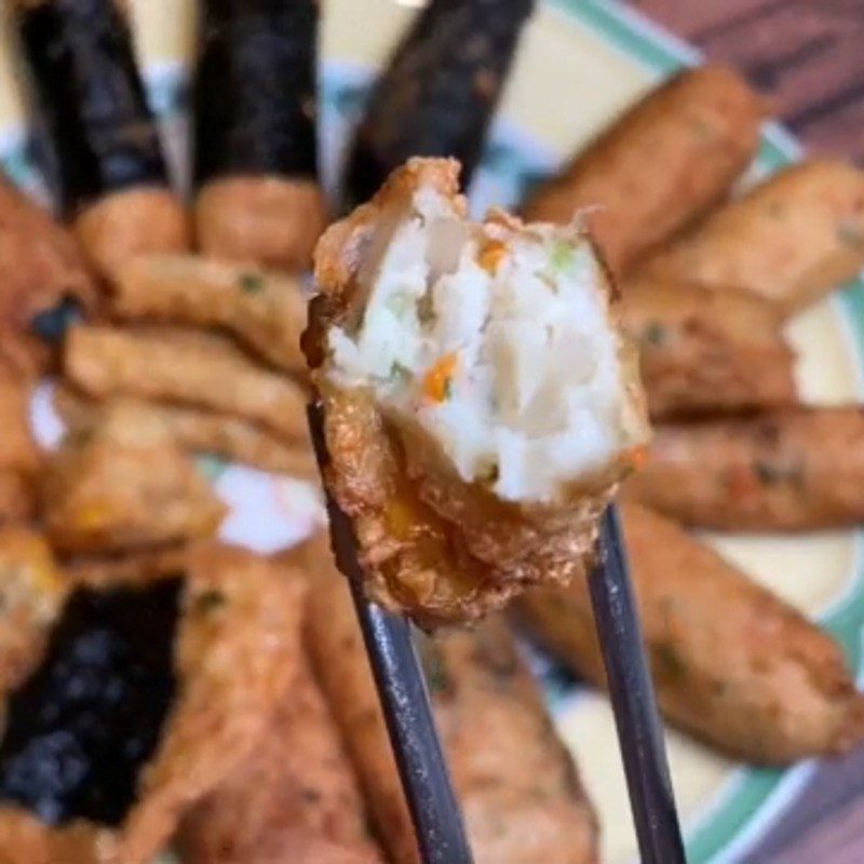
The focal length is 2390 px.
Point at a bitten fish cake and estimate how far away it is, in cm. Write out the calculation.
Pixel: (467, 395)
Opposite edges: (434, 159), (499, 603)
Span in pixels = sqrt((499 - 434)^2 + (603 - 159)^2) = 449 px
True span: about 4.2 cm
Depth = focal length * true span / span in pixels = 2390 * 4.2 / 449 = 22.4 cm
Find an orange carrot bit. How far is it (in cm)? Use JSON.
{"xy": [440, 378], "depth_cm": 22.6}
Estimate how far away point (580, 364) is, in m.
0.225
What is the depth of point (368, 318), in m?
0.225
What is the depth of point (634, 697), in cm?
23.7
